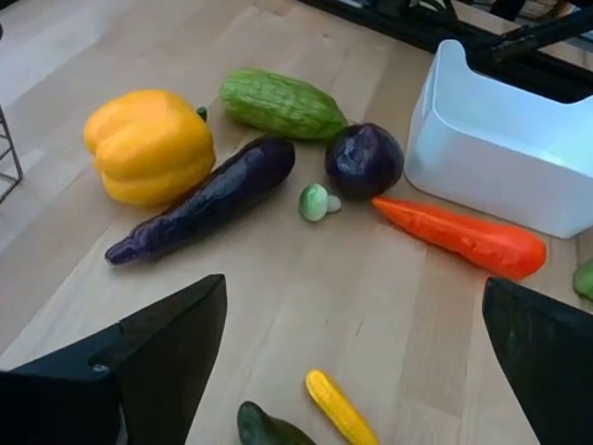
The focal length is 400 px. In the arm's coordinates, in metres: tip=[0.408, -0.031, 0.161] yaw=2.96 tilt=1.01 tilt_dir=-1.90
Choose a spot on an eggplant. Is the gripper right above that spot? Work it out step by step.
Eggplant: at (239, 184)
Going straight down, the gripper lands at: (269, 412)
Offset right in the image ≈ -0.033 m
Offset up in the image ≈ 0.151 m
Image right, in the arm's axes = (cos(yaw), sin(yaw)) = (cos(2.96), sin(2.96)) = (-0.984, 0.181)
Image up, in the arm's axes = (-sin(yaw), cos(yaw)) = (-0.181, -0.984)
Move = offset right · image right + offset up · image up = -0.033 · (-0.984, 0.181) + 0.151 · (-0.181, -0.984) = (0.005, -0.155) m
Goal = tip + move = (0.408, -0.031) + (0.005, -0.155) = (0.413, -0.186) m
Length of the move = √(0.005² + (-0.155)²) = 0.155 m
Lined up (within 0.02 m)? 0.155 ≥ 0.02, so no
